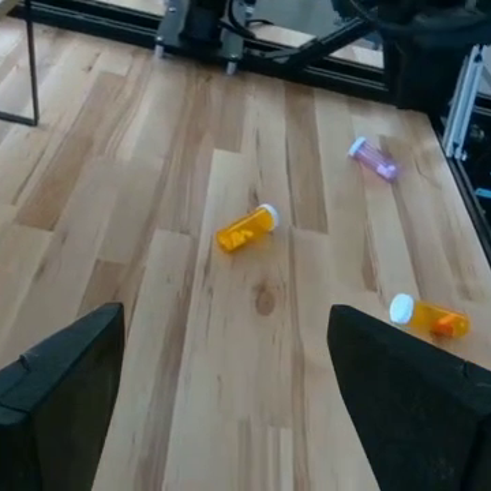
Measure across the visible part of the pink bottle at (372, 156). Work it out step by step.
Physical size ~ 6.3 cm
Opposite edges: (354, 144), (397, 173)
Size in the image = sqrt((397 - 354)**2 + (173 - 144)**2) = 52 px
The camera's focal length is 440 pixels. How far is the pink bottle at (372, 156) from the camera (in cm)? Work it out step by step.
Distance = focal length * physical size / size in the image = 440 * 6.3 / 52 = 53.3 cm
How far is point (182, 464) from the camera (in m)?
0.29
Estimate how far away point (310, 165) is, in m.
0.53
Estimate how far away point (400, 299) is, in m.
0.40
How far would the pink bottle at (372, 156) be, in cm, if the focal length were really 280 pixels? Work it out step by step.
Distance = focal length * physical size / size in the image = 280 * 6.3 / 52 = 33.9 cm
